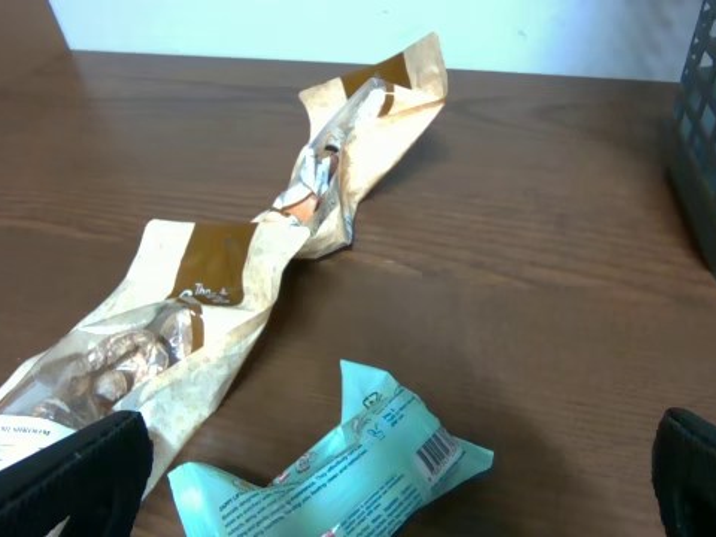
- Can you tell if point x=676, y=233 is closer to the camera than the teal pack at x=343, y=457?
- No
- is the camera less than 20 centimetres away from point x=688, y=127
- No
- Tell me: point x=683, y=39 or point x=497, y=469, which is nearer the camera?
- Point x=497, y=469
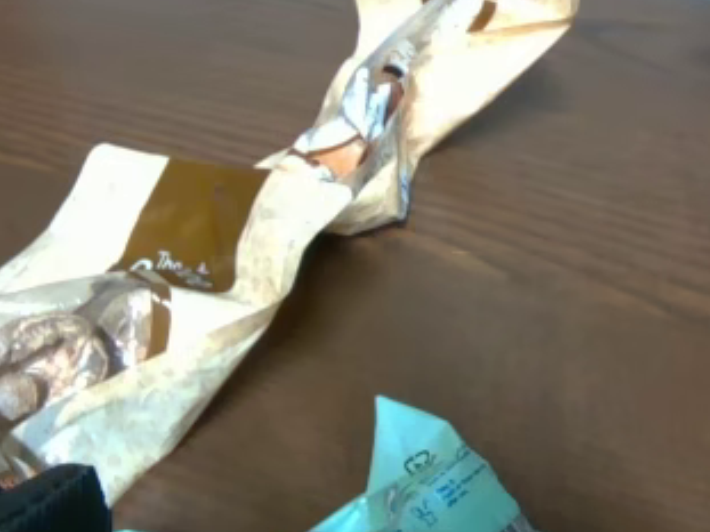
- Can you tell if point x=674, y=373 is closer to the camera than point x=702, y=256?
- Yes
- is the camera less than 13 centimetres away from point x=457, y=336
- No
- Tell me: point x=391, y=126 or point x=176, y=357, which is nearer the camera?
- Point x=176, y=357
